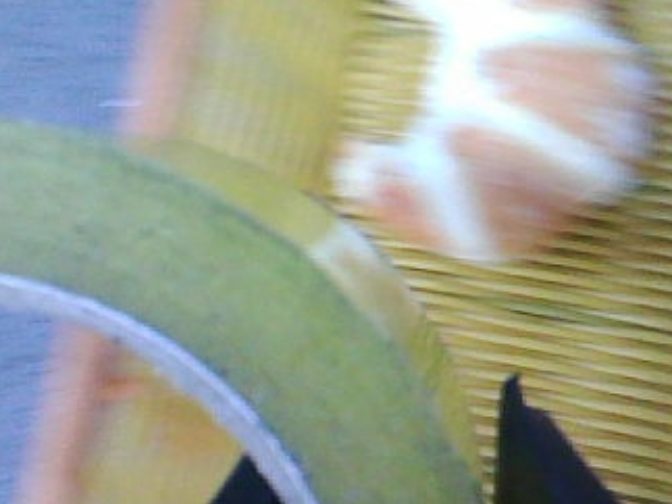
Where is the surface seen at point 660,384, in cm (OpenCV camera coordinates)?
(9.6, 3.9, 30.2)

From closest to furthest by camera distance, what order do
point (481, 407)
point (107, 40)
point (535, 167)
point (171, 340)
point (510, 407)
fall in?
point (171, 340), point (510, 407), point (535, 167), point (481, 407), point (107, 40)

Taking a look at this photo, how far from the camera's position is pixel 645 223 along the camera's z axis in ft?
1.02

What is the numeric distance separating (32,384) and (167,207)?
9.90 inches

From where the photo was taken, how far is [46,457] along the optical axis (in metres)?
0.26

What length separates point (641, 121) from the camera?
0.28 m

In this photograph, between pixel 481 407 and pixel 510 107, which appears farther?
pixel 481 407

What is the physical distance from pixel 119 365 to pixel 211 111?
0.238 ft

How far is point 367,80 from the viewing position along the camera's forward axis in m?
0.33

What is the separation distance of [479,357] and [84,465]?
0.12 meters

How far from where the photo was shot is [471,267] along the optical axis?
31.5cm

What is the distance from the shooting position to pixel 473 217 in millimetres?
281

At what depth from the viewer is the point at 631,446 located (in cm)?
29.9

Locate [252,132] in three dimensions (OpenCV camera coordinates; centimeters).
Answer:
(-2.4, -3.4, 29.5)

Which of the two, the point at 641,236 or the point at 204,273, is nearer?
the point at 204,273

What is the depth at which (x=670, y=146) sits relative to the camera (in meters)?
0.32

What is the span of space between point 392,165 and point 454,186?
2.1 cm

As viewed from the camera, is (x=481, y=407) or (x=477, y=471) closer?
(x=477, y=471)

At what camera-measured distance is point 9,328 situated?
33.7 cm

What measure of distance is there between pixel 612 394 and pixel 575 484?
21.9 cm

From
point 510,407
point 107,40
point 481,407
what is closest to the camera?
point 510,407

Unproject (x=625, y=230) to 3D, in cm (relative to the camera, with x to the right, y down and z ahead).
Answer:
(8.9, -0.7, 31.2)
